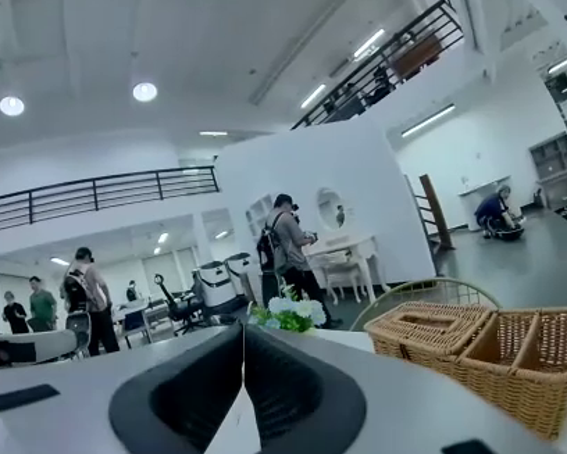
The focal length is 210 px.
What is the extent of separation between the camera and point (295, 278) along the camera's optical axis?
79.14 inches

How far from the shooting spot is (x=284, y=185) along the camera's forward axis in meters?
3.47

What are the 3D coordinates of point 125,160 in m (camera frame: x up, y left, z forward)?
(1.622, 3.705, 3.997)

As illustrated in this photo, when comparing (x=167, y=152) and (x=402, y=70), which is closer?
(x=402, y=70)

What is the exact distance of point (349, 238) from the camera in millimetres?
2701

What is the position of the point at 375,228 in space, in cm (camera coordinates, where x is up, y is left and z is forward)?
(-1.8, -113.6, 253.3)

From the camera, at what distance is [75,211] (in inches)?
121.07

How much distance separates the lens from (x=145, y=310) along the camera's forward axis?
244.9cm

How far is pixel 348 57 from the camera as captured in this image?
5253 millimetres

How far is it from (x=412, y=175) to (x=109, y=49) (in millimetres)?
6704

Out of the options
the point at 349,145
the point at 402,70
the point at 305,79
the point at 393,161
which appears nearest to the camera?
the point at 393,161

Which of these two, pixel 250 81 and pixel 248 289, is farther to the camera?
pixel 250 81

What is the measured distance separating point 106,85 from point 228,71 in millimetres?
3097

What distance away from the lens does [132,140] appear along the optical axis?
4215 millimetres

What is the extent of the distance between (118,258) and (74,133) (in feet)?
10.71

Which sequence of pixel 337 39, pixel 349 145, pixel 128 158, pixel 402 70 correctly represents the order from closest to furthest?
pixel 349 145 < pixel 402 70 < pixel 128 158 < pixel 337 39

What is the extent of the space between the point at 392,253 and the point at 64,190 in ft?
19.67

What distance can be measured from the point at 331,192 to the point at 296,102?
17.126ft

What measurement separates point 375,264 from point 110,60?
6.14 m

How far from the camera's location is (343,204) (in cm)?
279.3

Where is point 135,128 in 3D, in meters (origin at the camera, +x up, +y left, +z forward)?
(2.564, 3.690, 4.216)

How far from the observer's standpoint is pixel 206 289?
366.0cm

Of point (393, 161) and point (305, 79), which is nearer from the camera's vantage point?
point (393, 161)
